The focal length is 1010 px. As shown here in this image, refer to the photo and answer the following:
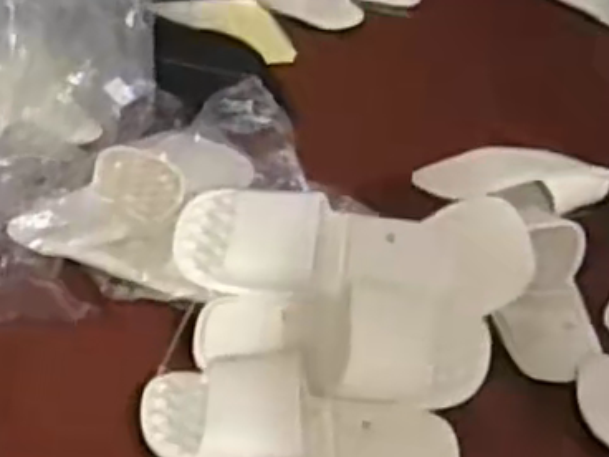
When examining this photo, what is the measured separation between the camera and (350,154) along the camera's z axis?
1120 millimetres

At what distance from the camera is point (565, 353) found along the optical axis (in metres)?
0.881

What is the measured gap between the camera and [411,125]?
3.933 ft

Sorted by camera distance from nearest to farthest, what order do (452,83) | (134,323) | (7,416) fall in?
(7,416), (134,323), (452,83)

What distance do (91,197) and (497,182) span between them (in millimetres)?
384

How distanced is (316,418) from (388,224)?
19.7 cm

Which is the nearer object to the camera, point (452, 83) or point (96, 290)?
point (96, 290)

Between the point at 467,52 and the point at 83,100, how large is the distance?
55.2cm

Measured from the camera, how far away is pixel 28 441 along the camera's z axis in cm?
74.0

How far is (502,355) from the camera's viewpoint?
2.823 feet

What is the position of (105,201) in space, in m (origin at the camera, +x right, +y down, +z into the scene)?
(-0.187, -0.026, 0.938)

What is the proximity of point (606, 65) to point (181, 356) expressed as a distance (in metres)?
0.765

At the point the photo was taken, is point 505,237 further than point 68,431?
Yes

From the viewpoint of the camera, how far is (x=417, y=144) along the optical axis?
1167 mm

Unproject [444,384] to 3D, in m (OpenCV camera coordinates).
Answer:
(0.106, 0.122, 0.804)

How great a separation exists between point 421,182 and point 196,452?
1.276 ft

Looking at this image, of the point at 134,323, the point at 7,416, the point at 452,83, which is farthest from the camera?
the point at 452,83

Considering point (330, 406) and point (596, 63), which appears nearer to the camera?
point (330, 406)

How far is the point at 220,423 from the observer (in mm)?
731

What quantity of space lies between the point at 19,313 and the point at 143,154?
22.1cm

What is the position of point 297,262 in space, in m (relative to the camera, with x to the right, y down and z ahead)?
(-0.007, 0.028, 0.828)

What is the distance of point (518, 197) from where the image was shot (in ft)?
3.331

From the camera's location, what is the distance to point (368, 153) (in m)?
1.131
